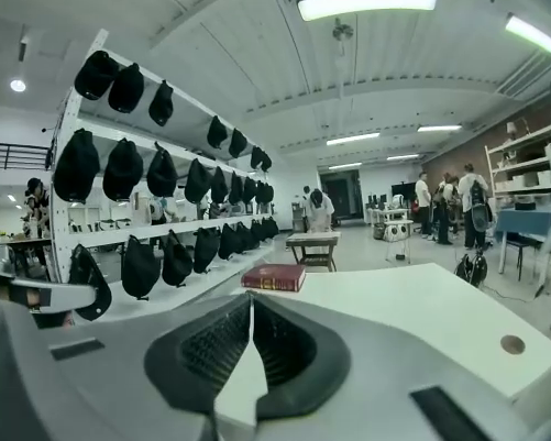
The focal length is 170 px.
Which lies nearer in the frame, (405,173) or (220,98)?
(220,98)

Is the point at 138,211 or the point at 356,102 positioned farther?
the point at 356,102

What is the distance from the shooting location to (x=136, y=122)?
891mm

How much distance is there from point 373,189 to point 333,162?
1.493 m

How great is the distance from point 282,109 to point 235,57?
3.929ft

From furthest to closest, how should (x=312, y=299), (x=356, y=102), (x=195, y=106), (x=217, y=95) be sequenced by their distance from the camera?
(x=356, y=102) > (x=217, y=95) > (x=195, y=106) > (x=312, y=299)

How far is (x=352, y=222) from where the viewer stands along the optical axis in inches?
202.33

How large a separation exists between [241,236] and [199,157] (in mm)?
647

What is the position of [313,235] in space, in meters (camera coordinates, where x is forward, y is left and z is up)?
(2.312, -0.538, -0.216)

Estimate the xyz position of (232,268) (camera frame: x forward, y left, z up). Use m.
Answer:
(1.230, 0.326, -0.379)

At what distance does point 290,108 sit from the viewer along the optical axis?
2.431 meters

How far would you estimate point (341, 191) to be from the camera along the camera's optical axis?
487.9 cm

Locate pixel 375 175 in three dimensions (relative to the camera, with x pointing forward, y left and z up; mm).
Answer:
(4680, -3094, 1338)

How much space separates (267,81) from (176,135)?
1630 millimetres

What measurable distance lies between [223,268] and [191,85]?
2395mm

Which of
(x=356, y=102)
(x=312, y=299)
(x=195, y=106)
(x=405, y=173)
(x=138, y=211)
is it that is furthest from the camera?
(x=405, y=173)

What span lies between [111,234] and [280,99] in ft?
9.772

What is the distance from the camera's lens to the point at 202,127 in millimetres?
1215

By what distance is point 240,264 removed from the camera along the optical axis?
134.6 centimetres

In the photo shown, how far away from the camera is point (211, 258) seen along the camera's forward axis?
0.896m

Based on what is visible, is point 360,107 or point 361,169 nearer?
point 360,107

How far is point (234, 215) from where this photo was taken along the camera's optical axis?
5.981ft

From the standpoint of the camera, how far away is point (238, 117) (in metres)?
2.707
